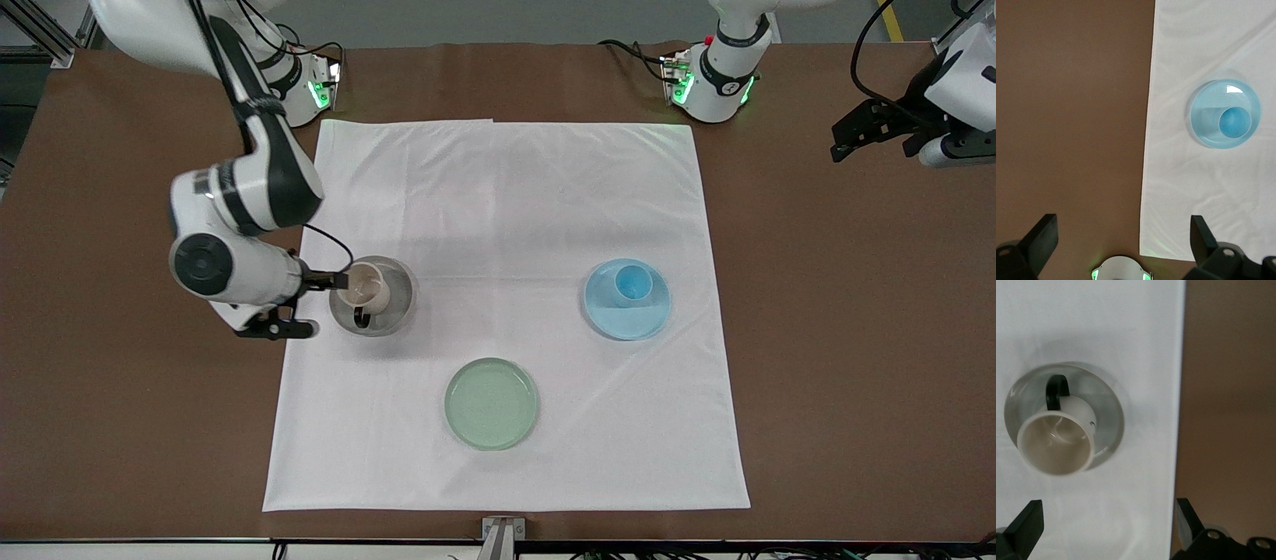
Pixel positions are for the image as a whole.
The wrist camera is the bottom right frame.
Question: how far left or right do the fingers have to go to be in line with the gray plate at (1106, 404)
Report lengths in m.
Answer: 0.015 m left.

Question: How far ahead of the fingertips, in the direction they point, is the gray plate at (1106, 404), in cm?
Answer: 18.8 cm.

